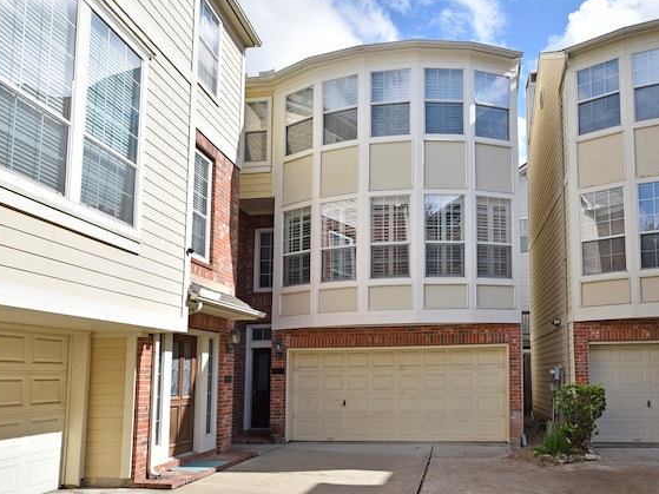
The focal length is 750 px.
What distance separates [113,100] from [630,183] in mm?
9945

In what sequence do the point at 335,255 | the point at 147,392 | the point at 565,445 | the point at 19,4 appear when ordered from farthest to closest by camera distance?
the point at 335,255 > the point at 565,445 > the point at 147,392 > the point at 19,4

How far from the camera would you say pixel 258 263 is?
57.4ft

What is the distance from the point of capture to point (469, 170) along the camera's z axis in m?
15.1

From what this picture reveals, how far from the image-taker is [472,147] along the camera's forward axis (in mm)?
15220

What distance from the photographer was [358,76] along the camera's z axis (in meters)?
15.8

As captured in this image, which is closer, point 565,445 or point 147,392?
point 147,392

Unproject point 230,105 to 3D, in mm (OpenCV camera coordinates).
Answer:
(-1794, -2564, 13693)

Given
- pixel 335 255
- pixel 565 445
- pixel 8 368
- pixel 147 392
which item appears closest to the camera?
pixel 8 368

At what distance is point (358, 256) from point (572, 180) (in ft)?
14.8

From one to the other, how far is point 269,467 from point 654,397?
24.5 ft

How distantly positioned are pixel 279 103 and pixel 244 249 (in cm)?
341

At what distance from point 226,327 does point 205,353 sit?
3.00 feet

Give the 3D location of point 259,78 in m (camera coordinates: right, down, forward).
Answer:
(-1.56, -3.79, 16.97)

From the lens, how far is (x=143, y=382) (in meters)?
10.2

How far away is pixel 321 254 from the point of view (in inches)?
615

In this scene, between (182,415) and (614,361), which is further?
(614,361)

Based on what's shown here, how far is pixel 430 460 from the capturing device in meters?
12.9

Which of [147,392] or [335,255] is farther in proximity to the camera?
[335,255]

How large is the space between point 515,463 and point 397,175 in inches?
238

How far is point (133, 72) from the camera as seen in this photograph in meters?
8.91

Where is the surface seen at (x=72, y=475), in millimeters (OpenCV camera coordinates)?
(-3301, 2938, 9756)

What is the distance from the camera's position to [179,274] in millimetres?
10108
